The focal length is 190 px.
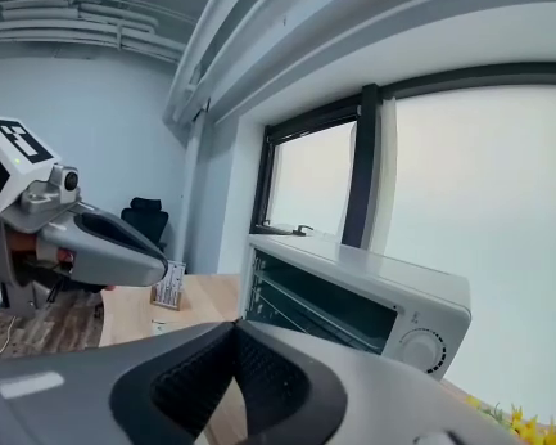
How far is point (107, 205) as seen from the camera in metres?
1.624

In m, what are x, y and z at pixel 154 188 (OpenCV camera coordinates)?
(-1.421, -0.412, 1.942)

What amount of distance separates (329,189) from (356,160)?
0.977 ft

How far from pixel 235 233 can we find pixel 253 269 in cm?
123.9

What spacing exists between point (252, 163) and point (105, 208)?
1.709 m

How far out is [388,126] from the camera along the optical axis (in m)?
0.913

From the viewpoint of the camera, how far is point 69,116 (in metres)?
1.204

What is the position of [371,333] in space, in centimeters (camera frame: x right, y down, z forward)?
(13.9, 15.4, 25.0)

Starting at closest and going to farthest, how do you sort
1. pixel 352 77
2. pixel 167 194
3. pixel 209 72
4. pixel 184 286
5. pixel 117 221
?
pixel 117 221 → pixel 184 286 → pixel 352 77 → pixel 209 72 → pixel 167 194

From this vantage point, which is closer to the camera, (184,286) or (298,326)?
(298,326)

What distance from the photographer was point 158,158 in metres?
1.936

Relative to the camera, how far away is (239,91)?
1465mm

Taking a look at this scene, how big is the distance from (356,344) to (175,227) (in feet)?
7.642

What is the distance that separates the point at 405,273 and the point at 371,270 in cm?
7.7

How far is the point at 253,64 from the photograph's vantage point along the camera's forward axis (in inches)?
43.89

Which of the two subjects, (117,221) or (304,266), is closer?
(117,221)

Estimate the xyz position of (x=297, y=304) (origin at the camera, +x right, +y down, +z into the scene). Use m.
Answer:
(0.039, 0.152, 0.351)

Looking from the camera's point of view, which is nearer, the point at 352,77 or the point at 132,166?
the point at 352,77

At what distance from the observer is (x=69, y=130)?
1238mm

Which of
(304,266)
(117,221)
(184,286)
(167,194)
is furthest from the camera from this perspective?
(167,194)

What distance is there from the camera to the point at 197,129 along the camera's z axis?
6.095 ft

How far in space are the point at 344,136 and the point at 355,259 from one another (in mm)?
1012

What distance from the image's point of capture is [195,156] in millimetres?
1899
